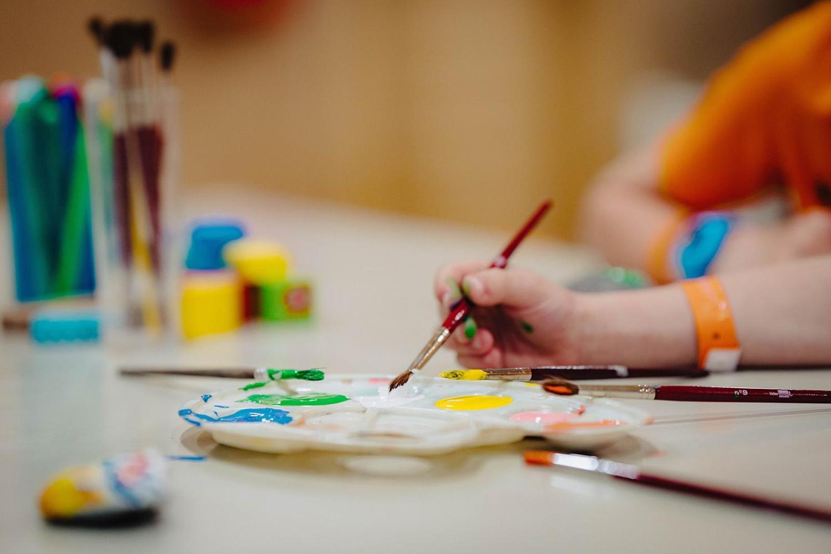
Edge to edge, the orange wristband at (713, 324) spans 0.02 m.
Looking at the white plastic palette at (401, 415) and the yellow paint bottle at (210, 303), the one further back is the yellow paint bottle.
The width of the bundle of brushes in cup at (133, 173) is 0.05 m.
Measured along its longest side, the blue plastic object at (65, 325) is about 0.05 m.
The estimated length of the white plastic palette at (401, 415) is 0.22 m.
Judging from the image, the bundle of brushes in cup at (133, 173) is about 0.19 m long.
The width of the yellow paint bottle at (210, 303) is 0.05 m.
